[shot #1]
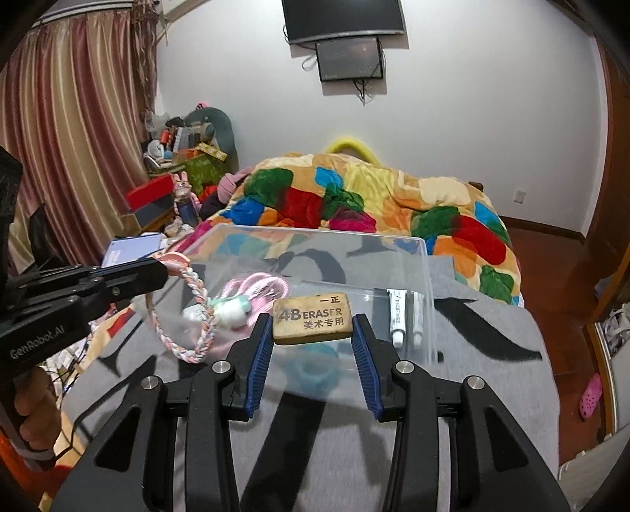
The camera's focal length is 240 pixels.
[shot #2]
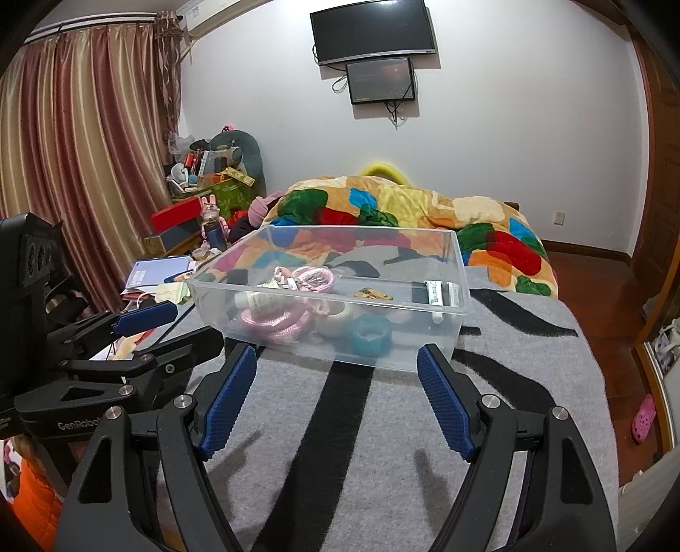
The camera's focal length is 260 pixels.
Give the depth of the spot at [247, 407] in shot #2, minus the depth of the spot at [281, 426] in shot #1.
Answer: 3.1 centimeters
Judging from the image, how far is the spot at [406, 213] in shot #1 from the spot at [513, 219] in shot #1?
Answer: 143.8 centimeters
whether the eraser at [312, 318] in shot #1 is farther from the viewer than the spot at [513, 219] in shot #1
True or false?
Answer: false
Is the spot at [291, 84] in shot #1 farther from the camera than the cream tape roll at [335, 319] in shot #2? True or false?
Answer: true
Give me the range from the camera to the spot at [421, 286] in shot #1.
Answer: 19.2 centimeters
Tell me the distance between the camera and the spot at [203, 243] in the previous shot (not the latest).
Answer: 27.8 centimeters
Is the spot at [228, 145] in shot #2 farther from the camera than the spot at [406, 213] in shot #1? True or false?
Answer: true
